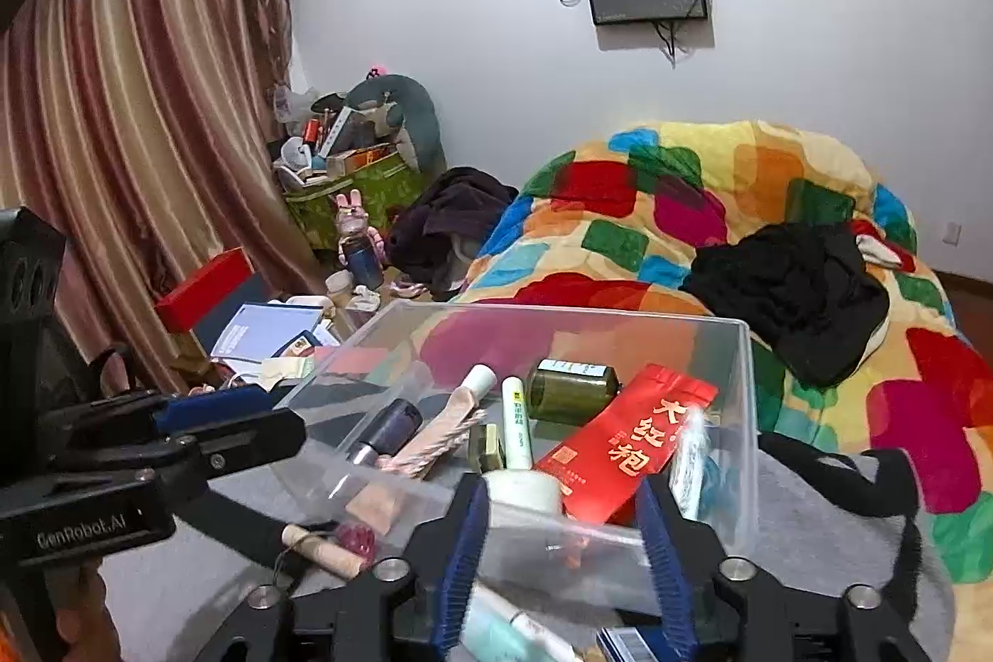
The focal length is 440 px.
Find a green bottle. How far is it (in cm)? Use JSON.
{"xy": [566, 392], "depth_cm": 27.2}
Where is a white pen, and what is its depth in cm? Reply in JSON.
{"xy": [550, 642], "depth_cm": 16.7}
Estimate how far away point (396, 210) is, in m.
1.333
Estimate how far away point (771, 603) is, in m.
0.064
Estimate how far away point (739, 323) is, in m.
0.245
